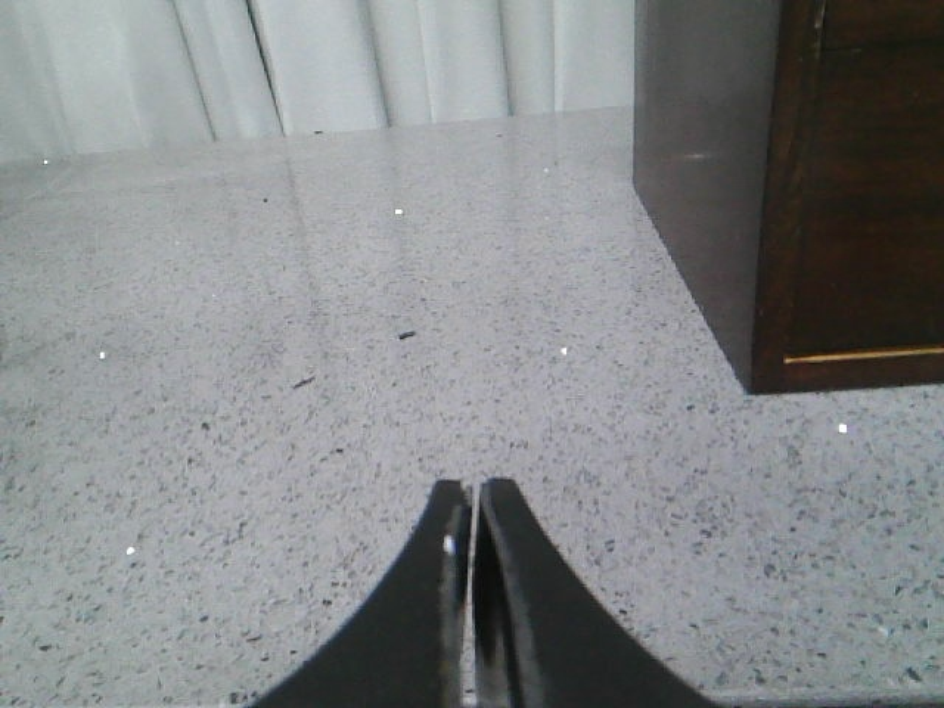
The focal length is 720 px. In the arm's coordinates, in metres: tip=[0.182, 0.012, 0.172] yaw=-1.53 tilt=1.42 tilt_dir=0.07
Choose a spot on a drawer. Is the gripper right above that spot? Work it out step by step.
Drawer: at (844, 28)
Going straight down, the gripper lands: below the image
Offset right in the image: about 0.112 m
Offset up in the image: about 0.134 m
Image right, in the arm's axes = (cos(yaw), sin(yaw)) = (cos(-1.53), sin(-1.53)) = (0.041, -0.999)
Image up, in the arm's axes = (-sin(yaw), cos(yaw)) = (0.999, 0.041)
Move = offset right * image right + offset up * image up = 0.112 * (0.041, -0.999) + 0.134 * (0.999, 0.041) = (0.138, -0.106) m
Goal = tip + move = (0.182, 0.012) + (0.138, -0.106) = (0.320, -0.094) m
Distance to move = sqrt(0.138^2 + (-0.106)^2) = 0.174 m
Lined up (within 0.02 m)? 0.174 >= 0.02, so no
